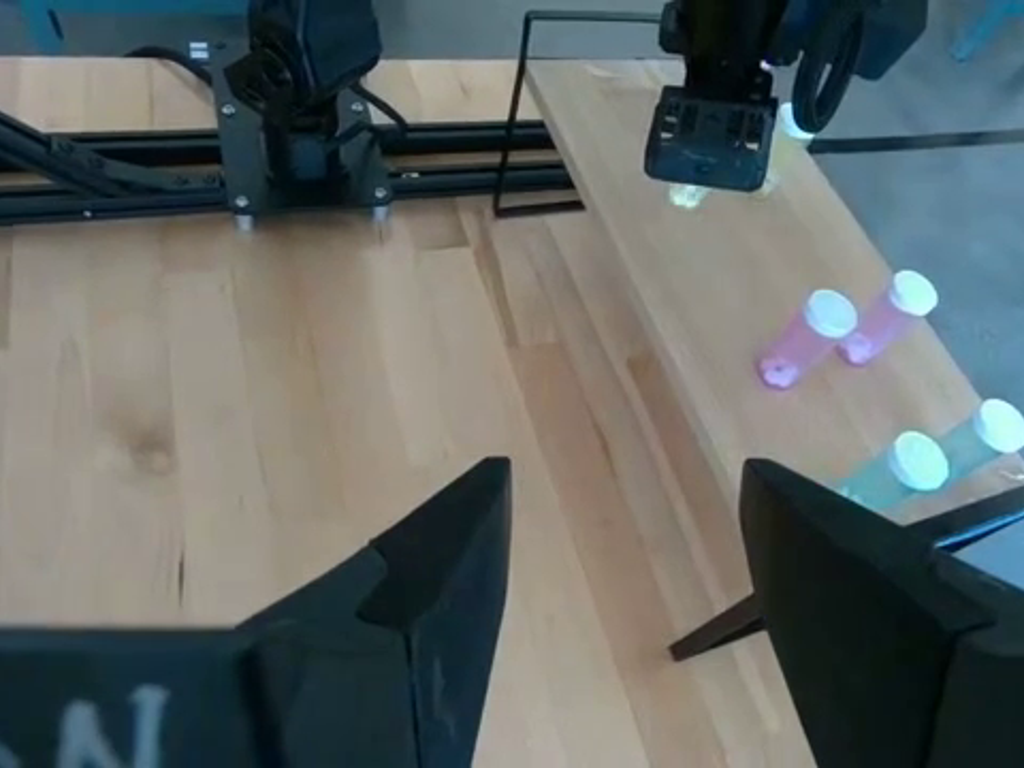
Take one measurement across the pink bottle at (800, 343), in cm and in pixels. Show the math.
Real span ≈ 6.5 cm
Edges: (763, 381), (846, 298)
Span in the image = √((846 − 763)² + (381 − 298)²) = 117 px
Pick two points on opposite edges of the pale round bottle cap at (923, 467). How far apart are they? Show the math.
Real span ≈ 2.9 cm
Edges: (896, 439), (942, 486)
Span in the image = √((942 − 896)² + (486 − 439)²) = 66 px
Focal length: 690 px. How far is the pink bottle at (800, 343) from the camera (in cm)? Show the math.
Distance from the camera = focal length × real span ÷ span in the image = 690 × 6.5 ÷ 117 = 38.3 cm
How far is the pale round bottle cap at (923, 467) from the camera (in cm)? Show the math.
Distance from the camera = focal length × real span ÷ span in the image = 690 × 2.9 ÷ 66 = 30.3 cm
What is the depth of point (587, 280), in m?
0.604
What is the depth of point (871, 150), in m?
2.404
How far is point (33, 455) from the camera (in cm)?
42.0
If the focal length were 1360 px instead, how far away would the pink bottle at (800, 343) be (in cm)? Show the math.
Distance from the camera = focal length × real span ÷ span in the image = 1360 × 6.5 ÷ 117 = 75.6 cm
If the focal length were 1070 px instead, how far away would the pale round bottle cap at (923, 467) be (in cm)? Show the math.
Distance from the camera = focal length × real span ÷ span in the image = 1070 × 2.9 ÷ 66 = 47.0 cm
